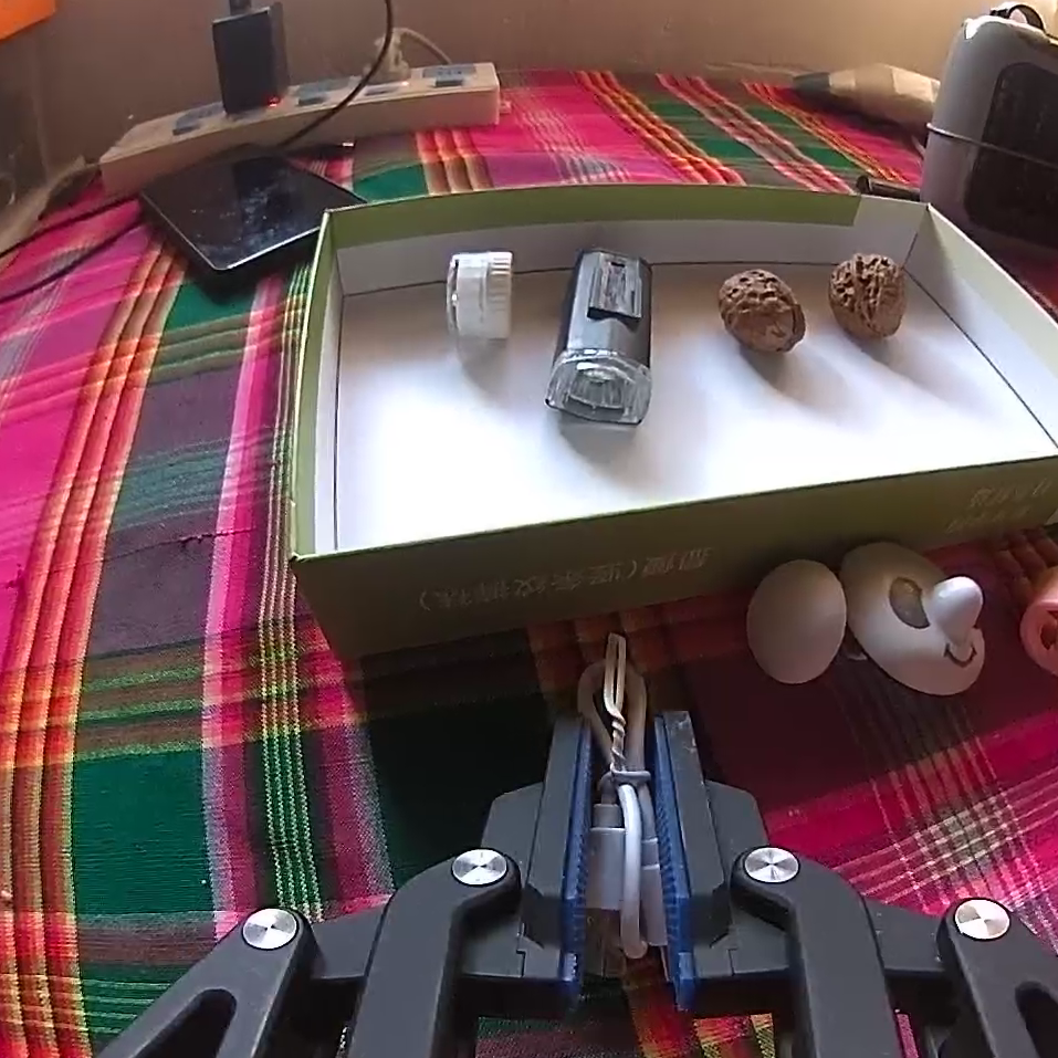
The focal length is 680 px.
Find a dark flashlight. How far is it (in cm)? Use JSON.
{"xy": [605, 351], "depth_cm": 17.3}
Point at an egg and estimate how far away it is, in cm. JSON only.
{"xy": [794, 621], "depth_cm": 13.3}
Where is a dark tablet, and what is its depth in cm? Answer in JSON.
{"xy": [244, 213], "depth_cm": 23.9}
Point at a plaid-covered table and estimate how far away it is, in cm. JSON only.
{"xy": [69, 669], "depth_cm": 12.6}
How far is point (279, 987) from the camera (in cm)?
5.4
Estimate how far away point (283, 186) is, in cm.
25.6
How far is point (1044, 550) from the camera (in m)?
0.180
